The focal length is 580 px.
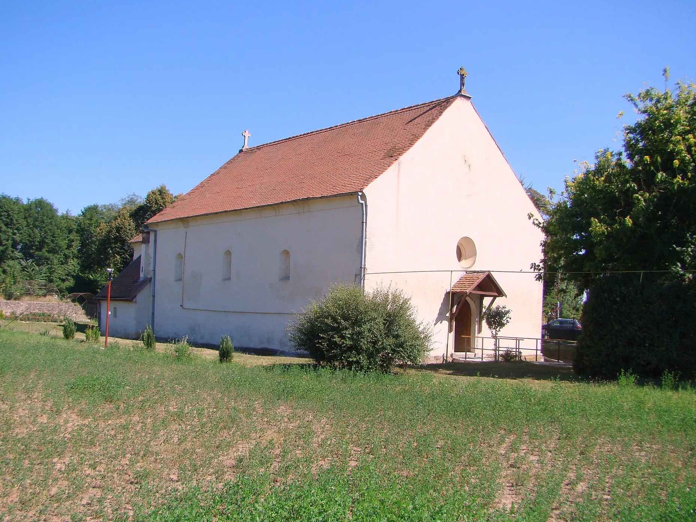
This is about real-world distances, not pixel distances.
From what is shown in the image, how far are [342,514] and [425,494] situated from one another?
114cm

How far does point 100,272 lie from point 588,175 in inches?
2081

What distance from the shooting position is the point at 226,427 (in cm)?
961

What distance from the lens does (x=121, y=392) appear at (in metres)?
11.7

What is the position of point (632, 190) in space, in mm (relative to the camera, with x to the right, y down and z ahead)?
(7945, -1960, 16399)

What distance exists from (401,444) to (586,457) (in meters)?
2.64

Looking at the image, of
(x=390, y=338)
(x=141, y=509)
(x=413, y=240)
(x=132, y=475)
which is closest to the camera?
(x=141, y=509)

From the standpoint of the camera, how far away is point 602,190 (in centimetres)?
1679

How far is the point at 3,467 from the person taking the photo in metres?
7.59

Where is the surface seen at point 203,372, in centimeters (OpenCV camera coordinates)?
(-372, 288, 1489)

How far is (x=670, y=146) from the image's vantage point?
16.0 meters

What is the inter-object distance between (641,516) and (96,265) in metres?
63.4

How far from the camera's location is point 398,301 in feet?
53.1

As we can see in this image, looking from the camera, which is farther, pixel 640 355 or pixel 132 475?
pixel 640 355

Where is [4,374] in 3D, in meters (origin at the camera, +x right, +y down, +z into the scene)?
(-7.80, 2.57, 13.02)

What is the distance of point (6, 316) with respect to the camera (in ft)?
142

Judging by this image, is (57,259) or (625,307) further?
(57,259)

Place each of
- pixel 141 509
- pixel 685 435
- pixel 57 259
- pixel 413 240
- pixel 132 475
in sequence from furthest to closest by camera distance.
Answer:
pixel 57 259, pixel 413 240, pixel 685 435, pixel 132 475, pixel 141 509

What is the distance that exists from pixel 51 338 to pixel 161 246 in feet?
23.8

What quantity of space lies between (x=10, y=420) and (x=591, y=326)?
47.5ft

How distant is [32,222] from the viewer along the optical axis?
66234mm

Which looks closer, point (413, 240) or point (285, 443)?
point (285, 443)

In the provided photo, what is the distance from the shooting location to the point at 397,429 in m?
9.46
